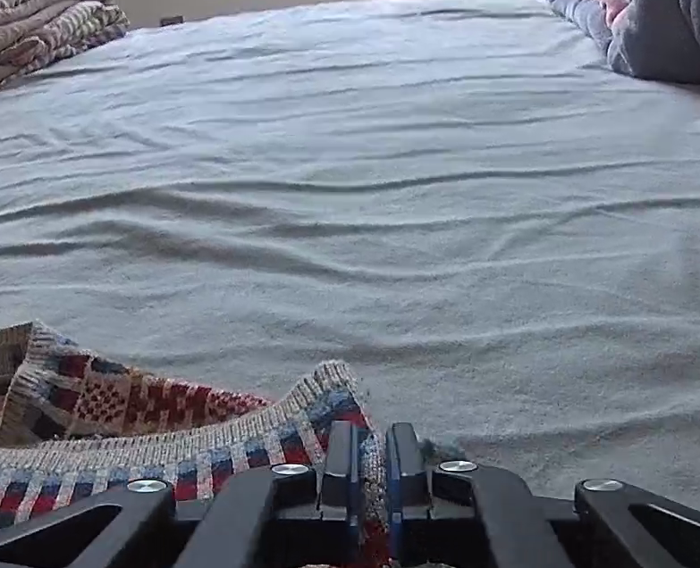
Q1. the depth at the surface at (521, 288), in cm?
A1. Approximately 28.7 cm

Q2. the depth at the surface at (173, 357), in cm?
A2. Approximately 27.1 cm

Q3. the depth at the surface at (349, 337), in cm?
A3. Approximately 27.1 cm

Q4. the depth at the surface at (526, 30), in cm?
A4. Approximately 79.7 cm

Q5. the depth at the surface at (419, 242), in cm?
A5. Approximately 33.5 cm

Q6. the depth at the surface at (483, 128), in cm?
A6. Approximately 47.8 cm

